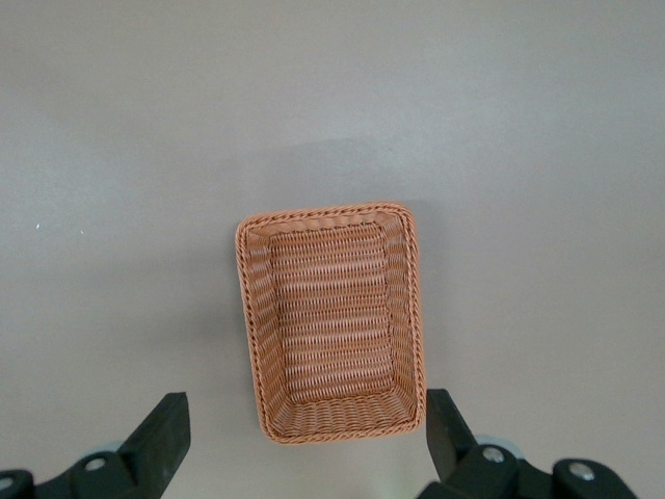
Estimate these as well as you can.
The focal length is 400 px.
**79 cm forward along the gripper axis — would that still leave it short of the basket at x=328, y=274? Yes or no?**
no

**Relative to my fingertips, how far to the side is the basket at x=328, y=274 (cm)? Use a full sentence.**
In the left-right direction, the basket at x=328, y=274 is displaced from the claw by 0.6 cm to the right.

